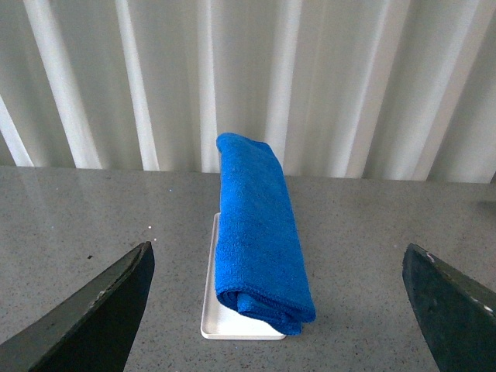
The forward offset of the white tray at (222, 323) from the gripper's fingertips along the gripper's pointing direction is 0.174 meters.
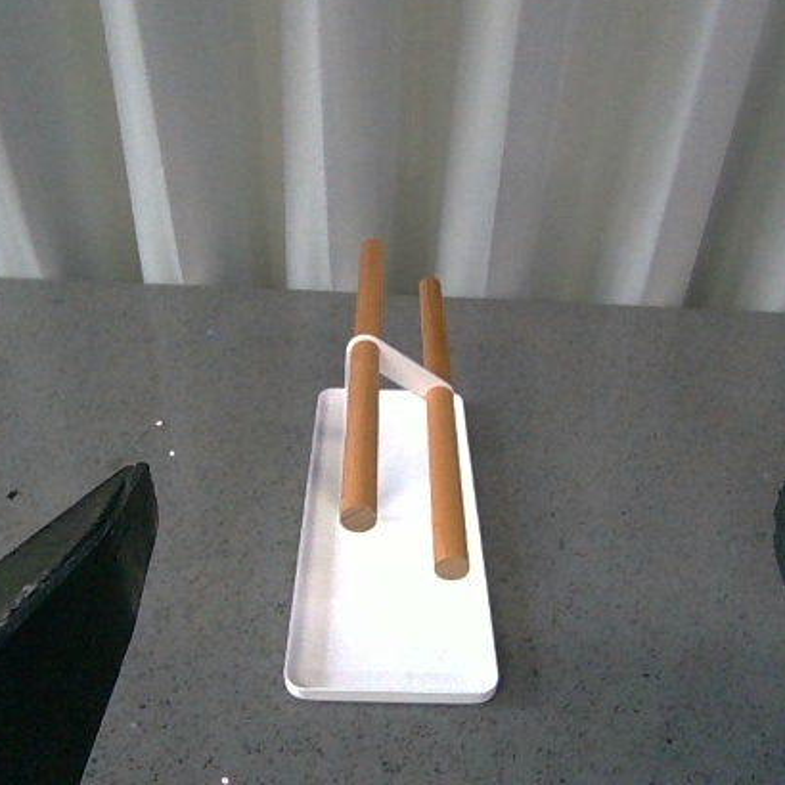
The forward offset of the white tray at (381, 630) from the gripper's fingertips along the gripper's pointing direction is 0.194 meters.
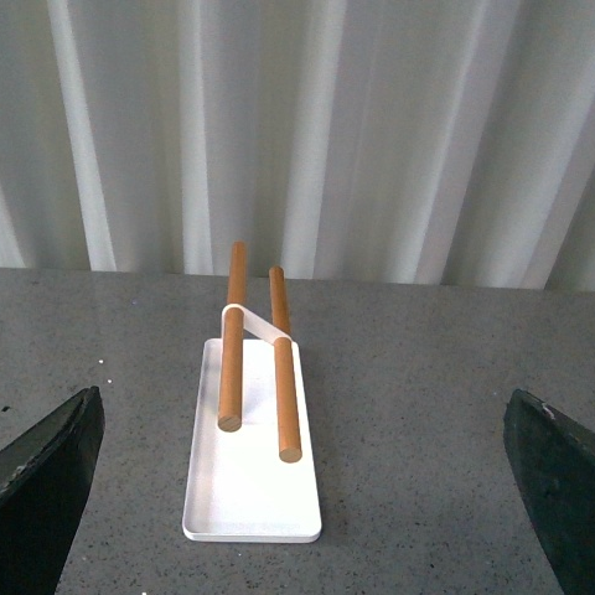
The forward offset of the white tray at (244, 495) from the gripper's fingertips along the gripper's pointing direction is 0.193 meters.
